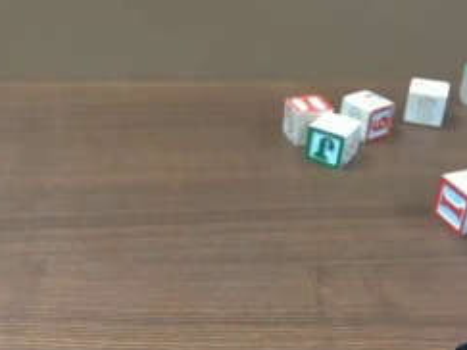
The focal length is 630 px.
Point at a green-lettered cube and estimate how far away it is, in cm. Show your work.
Pixel: (333, 139)
Edges: (307, 131), (357, 147)
Span in pixels = sqrt((357 - 307)**2 + (147 - 131)**2) = 52 px
True span ~ 3.8 cm
Depth = focal length * true span / span in pixels = 630 * 3.8 / 52 = 46.0 cm
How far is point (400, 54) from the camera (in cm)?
60.3
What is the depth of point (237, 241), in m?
0.39
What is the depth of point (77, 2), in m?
0.59
